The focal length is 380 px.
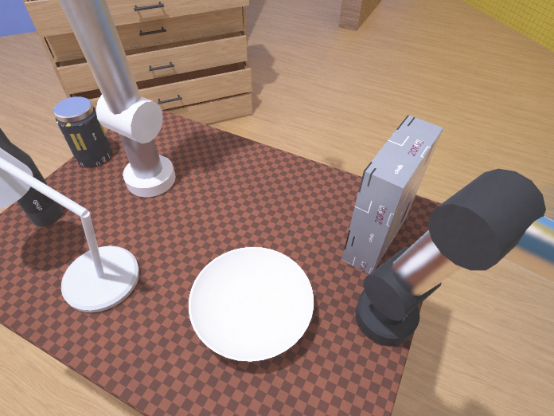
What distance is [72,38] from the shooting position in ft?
5.06

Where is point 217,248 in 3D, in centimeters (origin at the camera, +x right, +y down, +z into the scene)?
(-11.2, 7.6, 72.1)

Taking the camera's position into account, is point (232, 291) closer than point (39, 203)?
Yes

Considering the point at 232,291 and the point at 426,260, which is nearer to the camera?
the point at 426,260

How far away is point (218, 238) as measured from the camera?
73.6 centimetres

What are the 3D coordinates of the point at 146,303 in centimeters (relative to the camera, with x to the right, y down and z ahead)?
(-22.1, 16.1, 64.5)

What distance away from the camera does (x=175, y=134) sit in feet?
3.10

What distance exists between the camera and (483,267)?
1.198ft

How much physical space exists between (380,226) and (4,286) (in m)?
0.65

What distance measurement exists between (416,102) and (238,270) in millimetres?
1847

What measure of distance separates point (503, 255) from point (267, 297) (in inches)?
15.28

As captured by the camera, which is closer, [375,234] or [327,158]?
[375,234]

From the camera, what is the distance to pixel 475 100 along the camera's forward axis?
7.125 feet

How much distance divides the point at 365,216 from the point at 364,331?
0.18 metres

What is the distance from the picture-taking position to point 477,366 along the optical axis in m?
1.20

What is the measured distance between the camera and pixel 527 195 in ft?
1.19

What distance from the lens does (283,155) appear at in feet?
2.94
